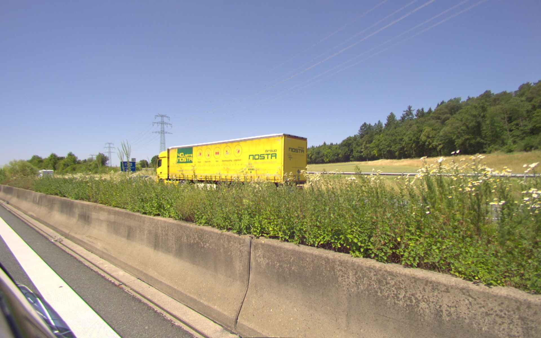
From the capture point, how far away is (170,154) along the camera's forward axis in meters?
26.2

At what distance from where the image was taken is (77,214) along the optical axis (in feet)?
21.9

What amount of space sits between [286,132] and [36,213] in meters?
12.1

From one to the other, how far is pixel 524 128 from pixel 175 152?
98.2 metres

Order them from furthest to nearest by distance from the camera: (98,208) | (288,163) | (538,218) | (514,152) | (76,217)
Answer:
(514,152) → (288,163) → (76,217) → (98,208) → (538,218)

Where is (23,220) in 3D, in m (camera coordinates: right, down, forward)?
(-8.24, 1.74, 9.53)

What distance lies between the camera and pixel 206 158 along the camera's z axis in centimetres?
2219

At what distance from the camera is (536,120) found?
247 feet

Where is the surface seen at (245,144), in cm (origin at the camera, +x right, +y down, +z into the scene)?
(-143, -160, 1928)

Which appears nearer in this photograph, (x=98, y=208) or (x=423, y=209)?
(x=423, y=209)

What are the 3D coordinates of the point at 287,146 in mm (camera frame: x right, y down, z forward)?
(1247, -1238, 16791)

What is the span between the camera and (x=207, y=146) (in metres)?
22.1

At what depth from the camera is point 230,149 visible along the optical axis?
66.4 feet

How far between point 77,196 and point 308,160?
1126 cm

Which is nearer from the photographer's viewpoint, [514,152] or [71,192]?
[71,192]

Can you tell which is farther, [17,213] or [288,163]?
[288,163]

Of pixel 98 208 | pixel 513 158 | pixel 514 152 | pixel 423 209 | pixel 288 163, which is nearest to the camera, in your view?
pixel 423 209

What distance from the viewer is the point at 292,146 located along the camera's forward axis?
16574 mm

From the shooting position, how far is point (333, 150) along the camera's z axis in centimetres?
1754

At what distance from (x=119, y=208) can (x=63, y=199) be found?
143 inches

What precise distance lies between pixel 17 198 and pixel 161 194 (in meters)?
13.8

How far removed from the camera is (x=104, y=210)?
5.54m

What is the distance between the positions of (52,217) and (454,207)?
31.5ft
